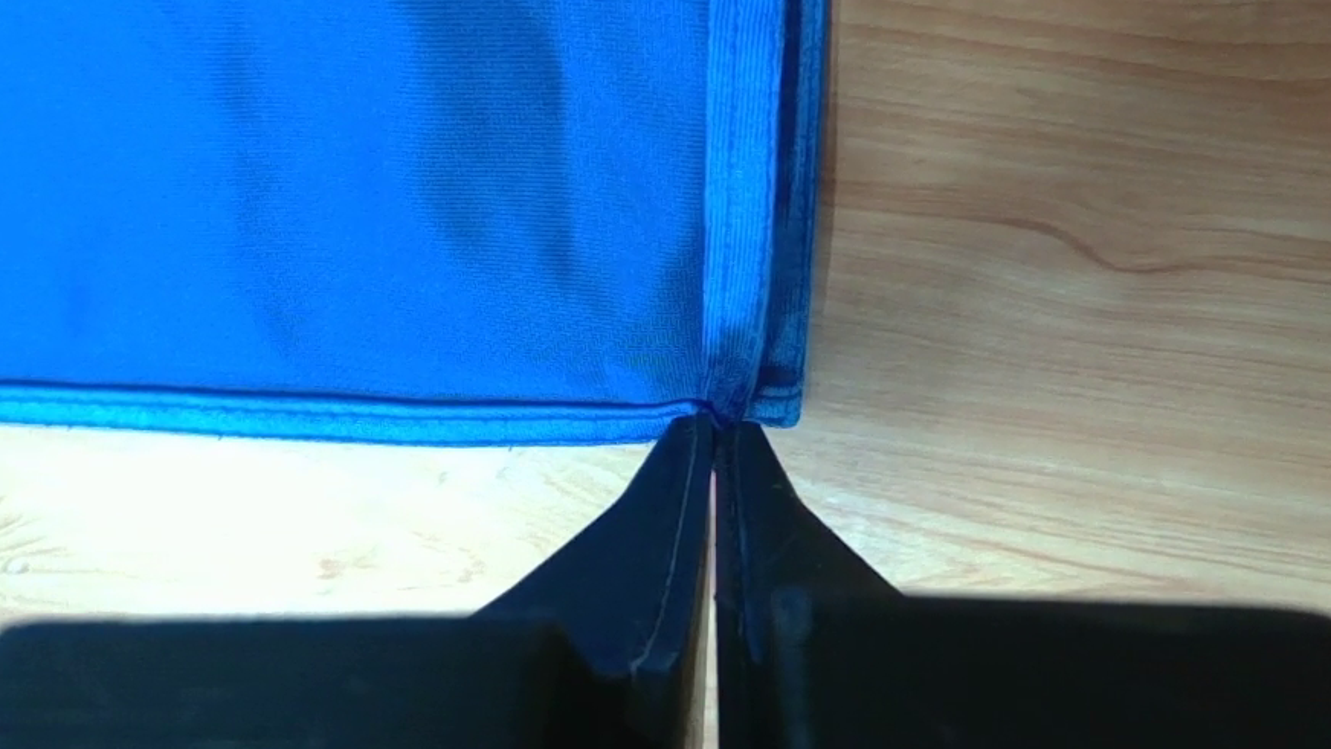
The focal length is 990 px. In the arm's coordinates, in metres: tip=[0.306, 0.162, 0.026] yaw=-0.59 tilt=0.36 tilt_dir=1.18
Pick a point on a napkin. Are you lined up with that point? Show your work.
Napkin: at (206, 83)
Spot straight below the gripper: (712, 404)
Error right in the image ≈ -0.072 m
Error up in the image ≈ 0.052 m
Image right, in the arm's axes = (cos(yaw), sin(yaw)) = (cos(-0.59), sin(-0.59)) = (0.831, -0.556)
Image up, in the arm's axes = (-sin(yaw), cos(yaw)) = (0.556, 0.831)
Move = error right × image right + error up × image up = -0.072 × (0.831, -0.556) + 0.052 × (0.556, 0.831) = (-0.031, 0.083) m
Target = tip + move = (0.306, 0.162) + (-0.031, 0.083) = (0.275, 0.245) m
Length of the move = √((-0.031)² + 0.083²) = 0.089 m
Lined up (within 0.02 m)? 0.089 ≥ 0.02, so no
